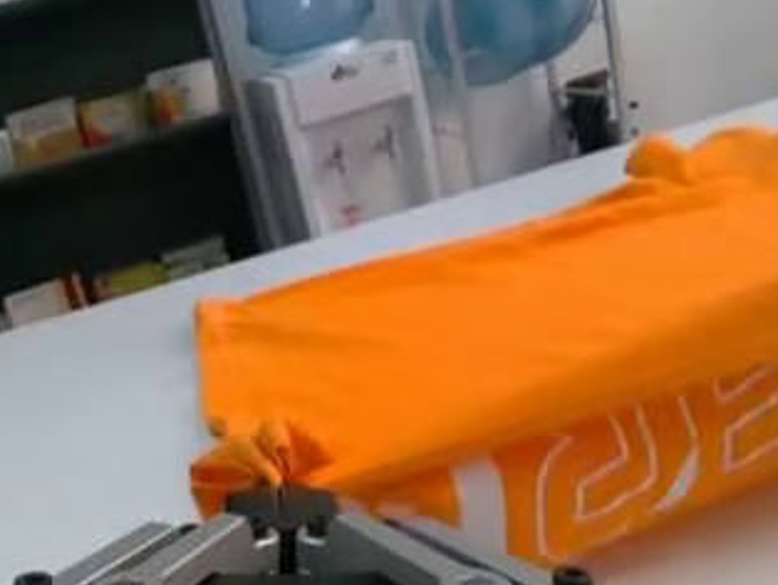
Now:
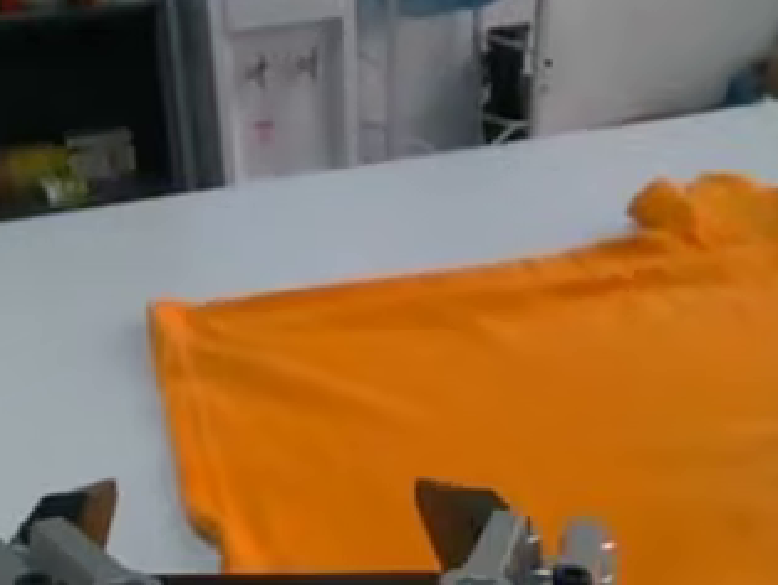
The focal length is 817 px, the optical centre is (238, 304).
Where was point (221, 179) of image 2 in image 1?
hidden
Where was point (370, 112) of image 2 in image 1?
[454, 181]
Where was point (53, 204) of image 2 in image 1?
hidden
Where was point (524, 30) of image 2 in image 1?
[601, 77]
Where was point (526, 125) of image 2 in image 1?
hidden
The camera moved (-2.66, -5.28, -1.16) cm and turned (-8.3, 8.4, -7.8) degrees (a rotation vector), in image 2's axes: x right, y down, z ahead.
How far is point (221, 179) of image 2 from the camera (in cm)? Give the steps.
Same point in image 1: hidden, so can't triangulate
Estimated depth ~ 168.0 cm
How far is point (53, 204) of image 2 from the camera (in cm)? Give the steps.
Same point in image 1: hidden, so can't triangulate
Estimated depth ~ 169.4 cm
